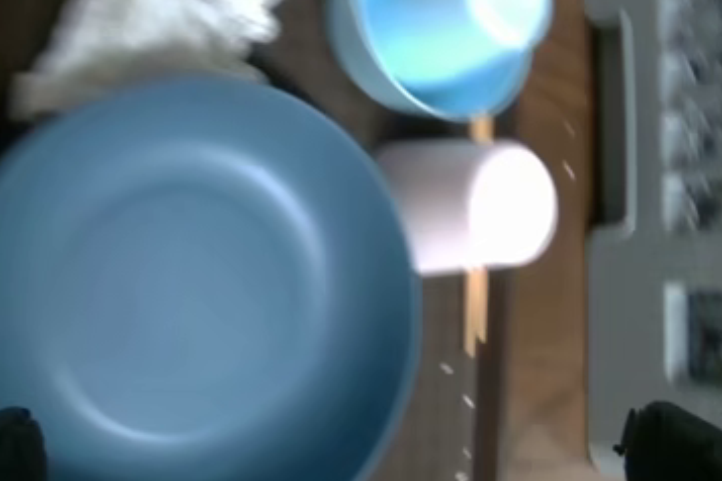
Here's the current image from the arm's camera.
Q: If only the left half of the picture were kept, would the white cup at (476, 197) be cropped out? Answer in JSON.
A: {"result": "yes"}
Q: Placing a thin print of this photo face up on a lightbox and looking down, which side would the white cup appear on: right or left? Answer in JSON.
A: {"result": "right"}
Q: Should someone behind the camera, looking the same way, grab the blue plate at (178, 285) with their right or left hand to avoid reaching across their body? Answer in JSON.
A: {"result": "left"}
